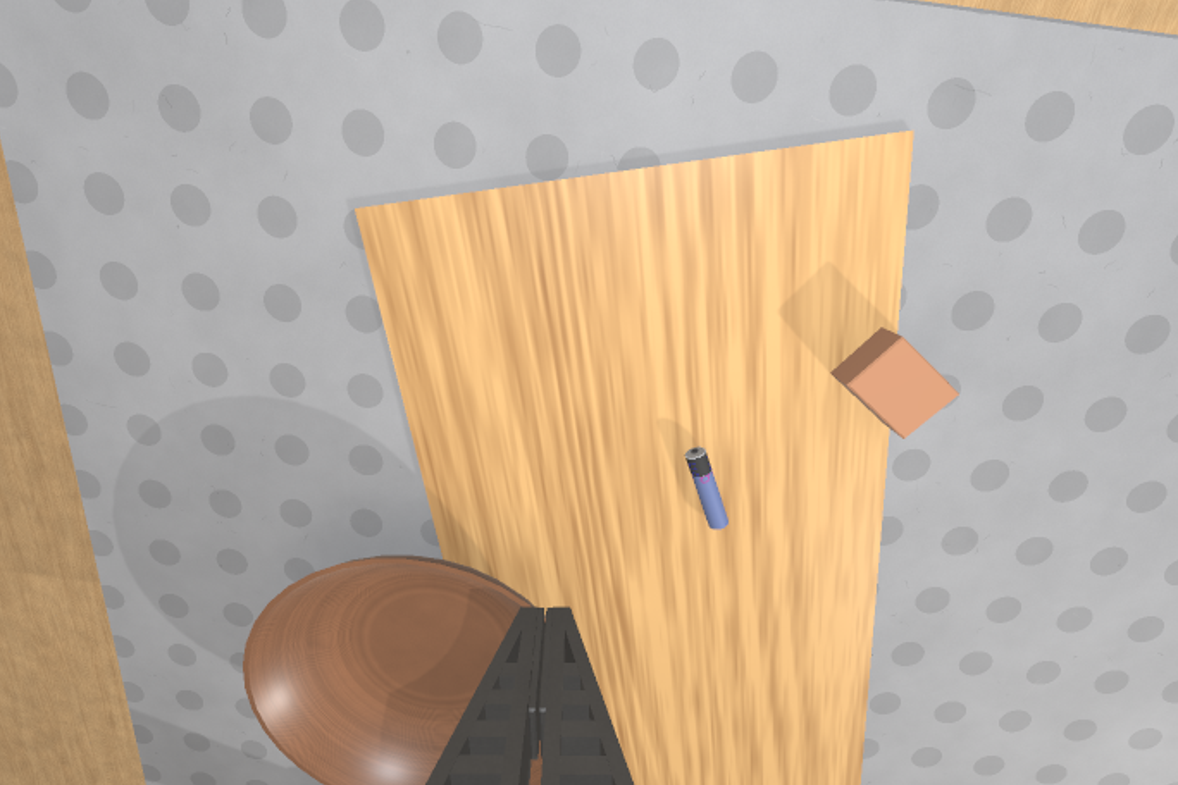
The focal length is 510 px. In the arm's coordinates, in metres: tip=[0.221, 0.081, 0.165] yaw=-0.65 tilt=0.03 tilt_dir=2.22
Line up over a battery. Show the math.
Battery: at (706, 488)
Spot straight below the gripper: (569, 430)
Error right in the image ~ 0.069 m
Error up in the image ~ -0.025 m
Image right, in the arm's axes = (cos(yaw), sin(yaw)) = (cos(-0.65), sin(-0.65)) = (0.796, -0.605)
Image up, in the arm's axes = (-sin(yaw), cos(yaw)) = (0.605, 0.796)
Move = error right * image right + error up * image up = 0.069 * (0.796, -0.605) + (-0.025) * (0.605, 0.796) = (0.040, -0.062) m
New position = tip + move = (0.221, 0.081) + (0.040, -0.062) = (0.261, 0.019) m
Length of the move = sqrt(0.040**2 + (-0.062)**2) = 0.074 m
Lined up already (within 0.02 m)? 0.074 >= 0.02, so no
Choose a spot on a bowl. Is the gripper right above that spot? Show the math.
Bowl: at (376, 670)
Spot straight below the gripper: (569, 430)
Error right in the image ~ -0.120 m
Error up in the image ~ -0.161 m
Image right, in the arm's axes = (cos(yaw), sin(yaw)) = (cos(-0.65), sin(-0.65)) = (0.796, -0.605)
Image up, in the arm's axes = (-sin(yaw), cos(yaw)) = (0.605, 0.796)
Move = error right * image right + error up * image up = -0.120 * (0.796, -0.605) + (-0.161) * (0.605, 0.796) = (-0.193, -0.056) m
New position = tip + move = (0.221, 0.081) + (-0.193, -0.056) = (0.028, 0.025) m
Length of the move = sqrt((-0.193)**2 + (-0.056)**2) = 0.201 m
Lined up (within 0.02 m)? 0.201 >= 0.02, so no
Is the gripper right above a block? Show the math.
Block: at (894, 383)
Spot straight below the gripper: (569, 430)
Error right in the image ~ 0.144 m
Error up in the image ~ 0.033 m
Image right, in the arm's axes = (cos(yaw), sin(yaw)) = (cos(-0.65), sin(-0.65)) = (0.796, -0.605)
Image up, in the arm's axes = (-sin(yaw), cos(yaw)) = (0.605, 0.796)
Move = error right * image right + error up * image up = 0.144 * (0.796, -0.605) + 0.033 * (0.605, 0.796) = (0.135, -0.061) m
New position = tip + move = (0.221, 0.081) + (0.135, -0.061) = (0.356, 0.020) m
Length of the move = sqrt(0.135**2 + (-0.061)**2) = 0.148 m
Lined up (within 0.02 m)? 0.148 >= 0.02, so no
